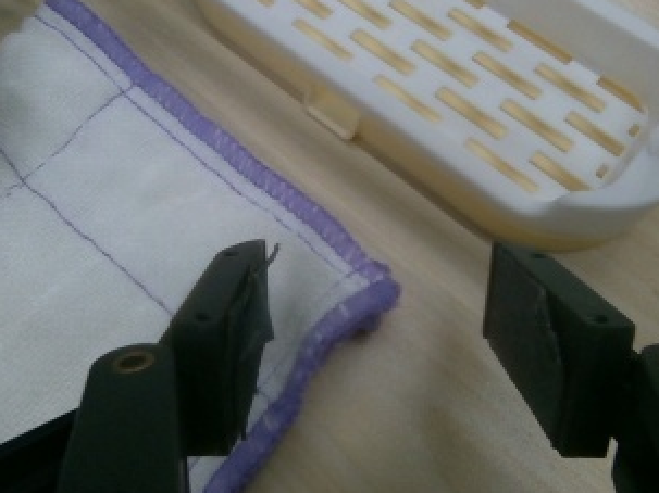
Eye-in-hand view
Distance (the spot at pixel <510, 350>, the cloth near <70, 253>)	10.9 centimeters
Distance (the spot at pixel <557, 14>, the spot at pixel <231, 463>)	14.7 centimeters
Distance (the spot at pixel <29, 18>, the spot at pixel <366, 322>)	13.6 centimeters
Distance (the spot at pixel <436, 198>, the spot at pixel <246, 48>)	7.6 centimeters
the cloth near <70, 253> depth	12.4 centimeters
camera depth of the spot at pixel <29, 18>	14.3 centimeters
